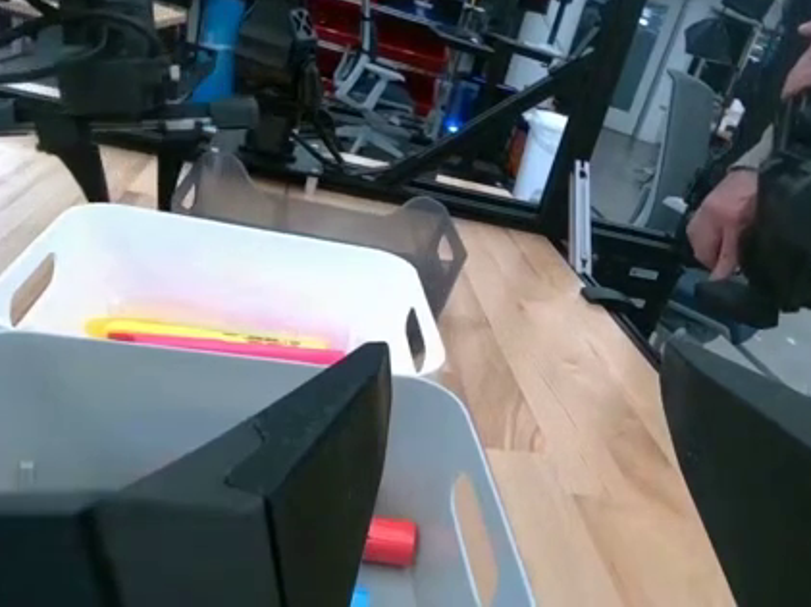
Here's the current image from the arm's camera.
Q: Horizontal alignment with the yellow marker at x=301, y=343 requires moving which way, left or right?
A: Left.
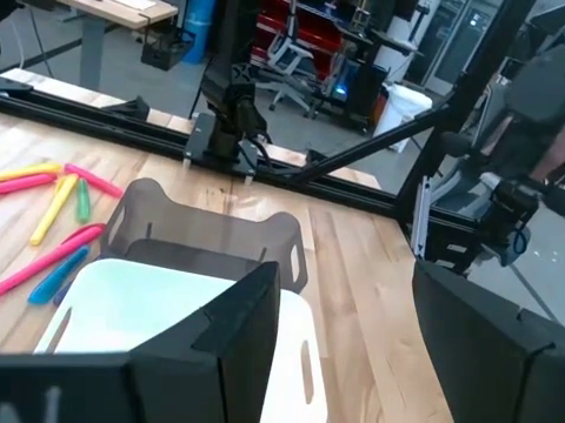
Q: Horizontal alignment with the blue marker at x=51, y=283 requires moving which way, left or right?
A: Left.
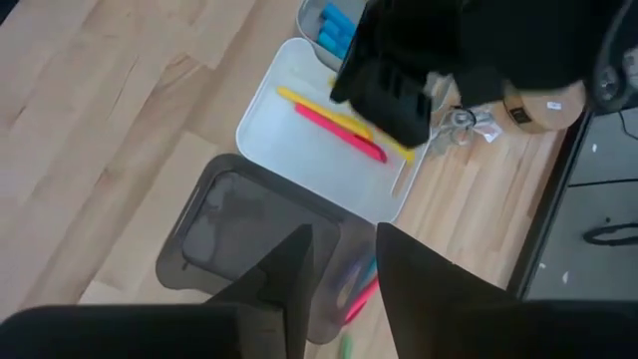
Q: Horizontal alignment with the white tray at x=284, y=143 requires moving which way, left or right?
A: Left.
